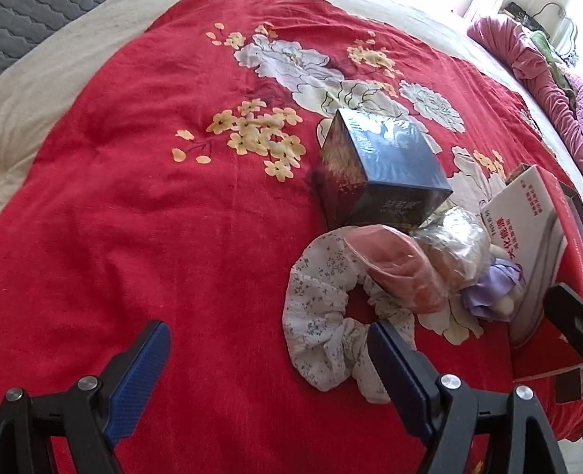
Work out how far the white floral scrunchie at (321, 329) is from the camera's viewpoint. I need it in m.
Looks like 0.161 metres.
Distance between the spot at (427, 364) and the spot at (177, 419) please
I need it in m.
I'd say 0.130 metres.
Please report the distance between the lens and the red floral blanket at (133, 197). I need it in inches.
Roughly 7.1 inches.
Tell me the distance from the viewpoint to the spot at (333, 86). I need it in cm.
Estimated at 31.7 centimetres.
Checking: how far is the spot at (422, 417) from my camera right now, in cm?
Looks like 6.3 centimetres.
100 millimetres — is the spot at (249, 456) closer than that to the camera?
No
